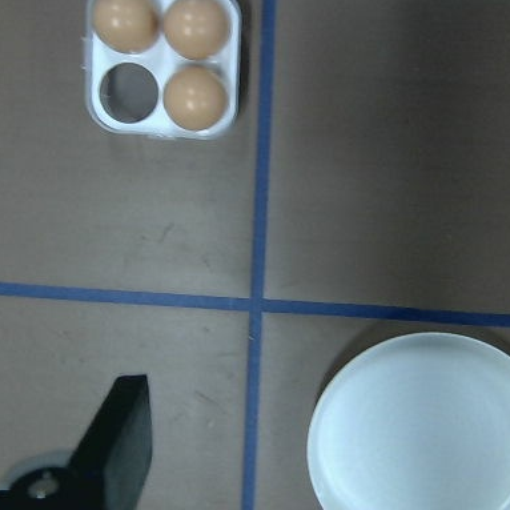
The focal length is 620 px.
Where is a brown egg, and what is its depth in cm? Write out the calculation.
Location: (195, 20)
Edge pixels: (174, 2), (220, 49)
Size in the image = √((220 - 174)² + (49 - 2)²) = 66 px
Real size ≈ 4.0 cm
Distance from the camera = focal length × real size / size in the image = 620 × 4.0 / 66 = 37.6 cm
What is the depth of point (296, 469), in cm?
47.1
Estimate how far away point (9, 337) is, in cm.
46.7
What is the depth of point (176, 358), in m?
0.465
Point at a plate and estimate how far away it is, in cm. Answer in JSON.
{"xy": [417, 429], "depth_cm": 45.9}
